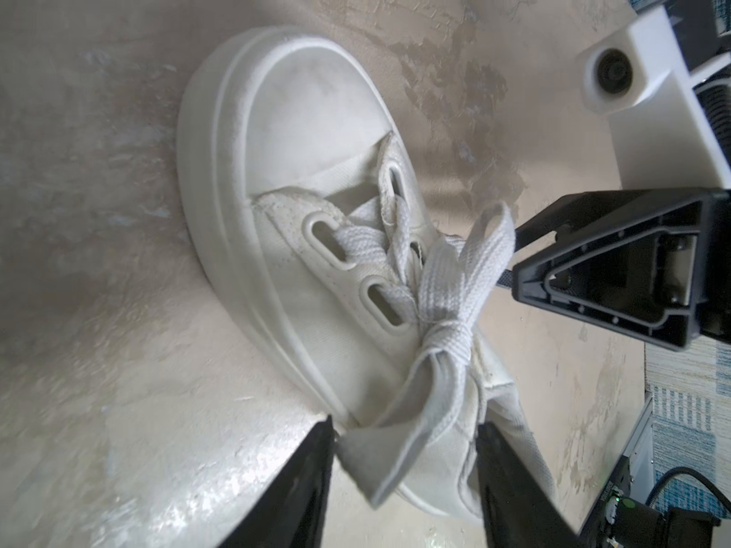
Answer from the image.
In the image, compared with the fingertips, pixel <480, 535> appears lower.
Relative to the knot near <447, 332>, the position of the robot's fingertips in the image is lower.
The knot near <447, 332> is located 3.8 cm from the end effector's fingertips.
